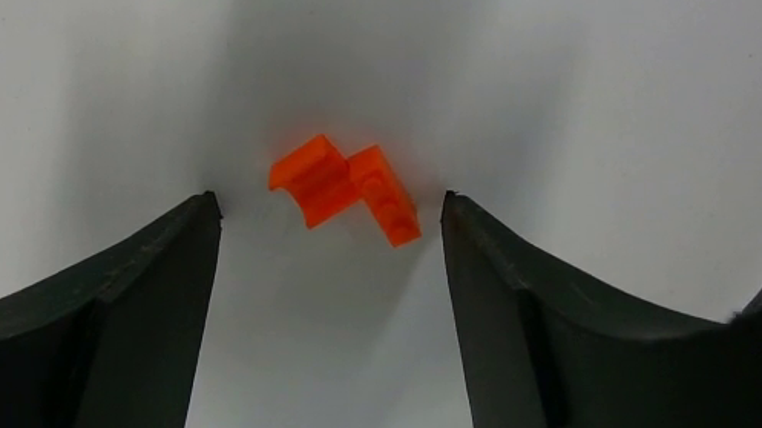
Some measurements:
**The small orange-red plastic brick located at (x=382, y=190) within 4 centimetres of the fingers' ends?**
yes

